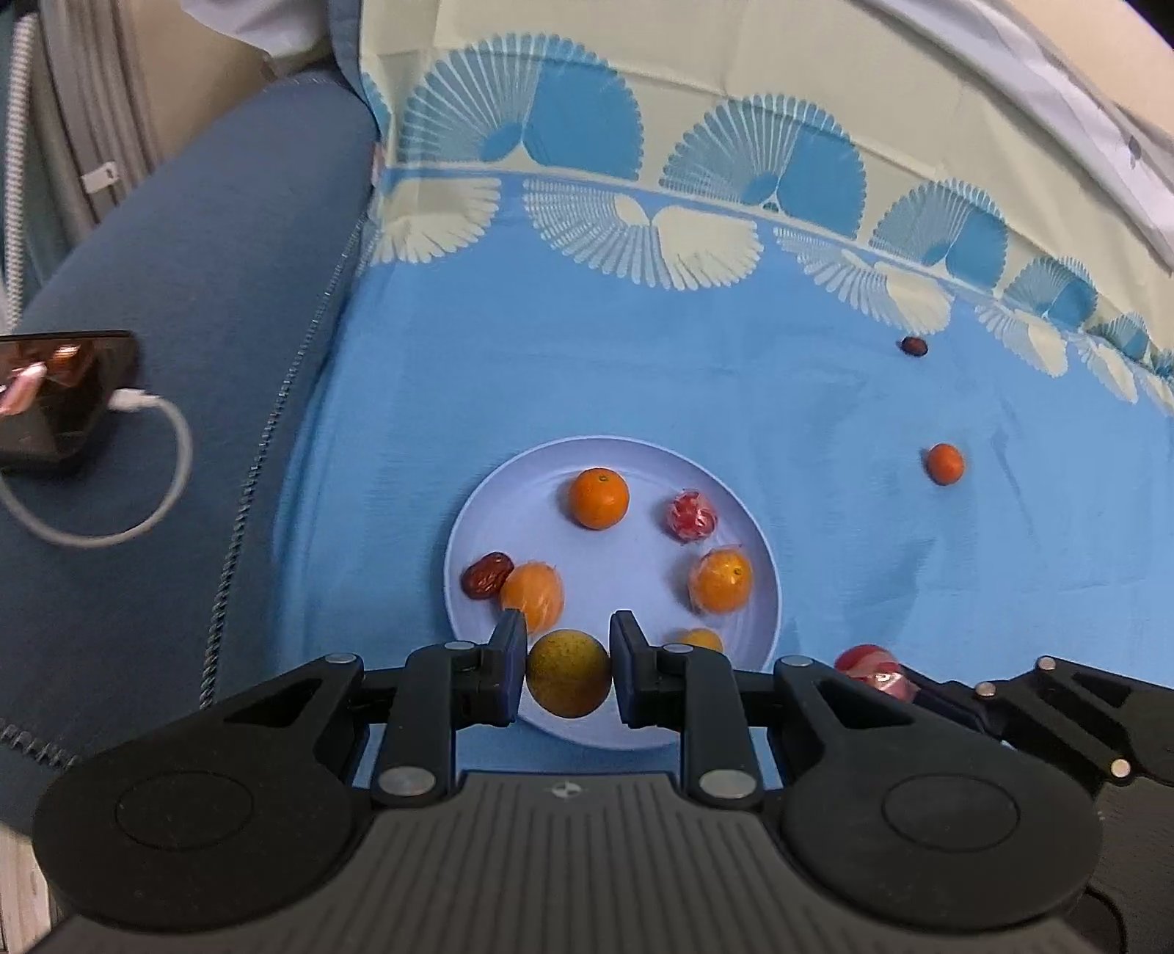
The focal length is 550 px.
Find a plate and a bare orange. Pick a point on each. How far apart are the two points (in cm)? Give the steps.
Plate: pixel (633, 564), depth ≈ 33.4 cm
Bare orange: pixel (596, 494), depth ≈ 33.2 cm
Offset in the image plane ≈ 4.9 cm
Depth offset = 33.4 - 33.2 = 0.2 cm
Total distance = sqrt(offset in the image plane^2 + depth offset^2) = sqrt(4.9^2 + 0.2^2) = 4.9 cm
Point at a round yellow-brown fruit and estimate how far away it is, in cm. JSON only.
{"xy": [569, 667], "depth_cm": 12.8}
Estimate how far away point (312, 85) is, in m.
0.41
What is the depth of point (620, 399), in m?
0.42
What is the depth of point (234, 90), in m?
0.55
